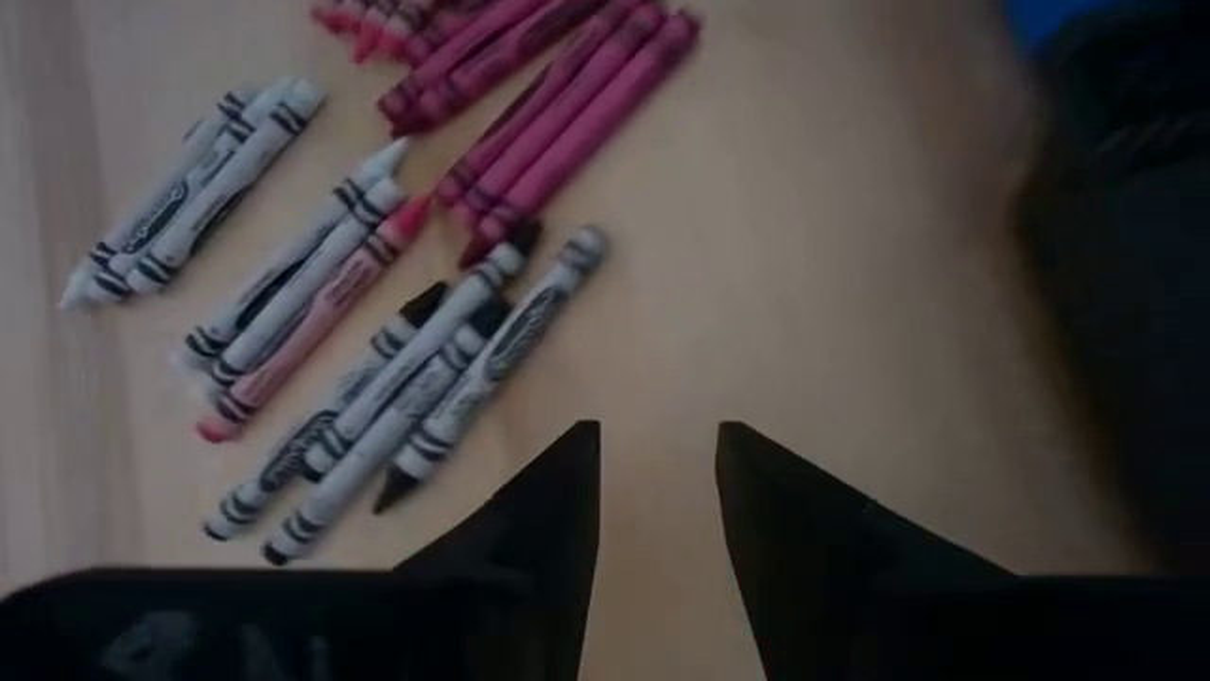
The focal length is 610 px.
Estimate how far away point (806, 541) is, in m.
0.070
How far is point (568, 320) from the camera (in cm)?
15.8
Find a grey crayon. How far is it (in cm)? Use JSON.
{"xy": [435, 437], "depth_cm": 15.3}
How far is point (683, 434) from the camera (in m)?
0.147
